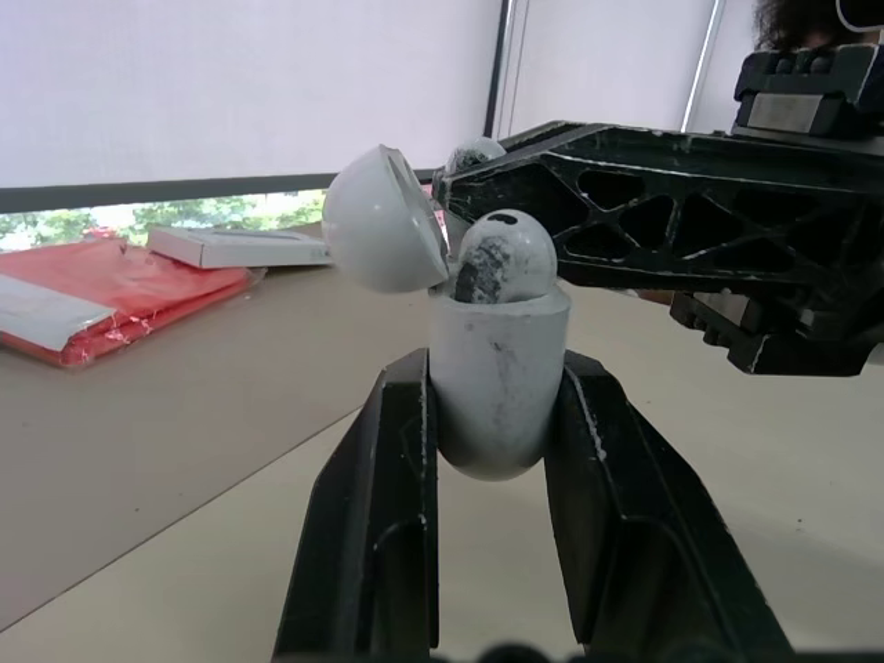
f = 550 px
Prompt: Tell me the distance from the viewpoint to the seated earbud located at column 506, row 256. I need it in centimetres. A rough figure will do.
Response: Around 7cm.

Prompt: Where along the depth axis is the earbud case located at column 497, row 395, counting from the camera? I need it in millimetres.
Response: Around 74mm.

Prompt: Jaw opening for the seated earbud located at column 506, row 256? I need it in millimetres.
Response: Around 13mm.

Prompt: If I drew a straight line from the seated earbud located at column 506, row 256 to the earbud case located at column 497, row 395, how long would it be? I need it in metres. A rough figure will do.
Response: Around 0.02m.

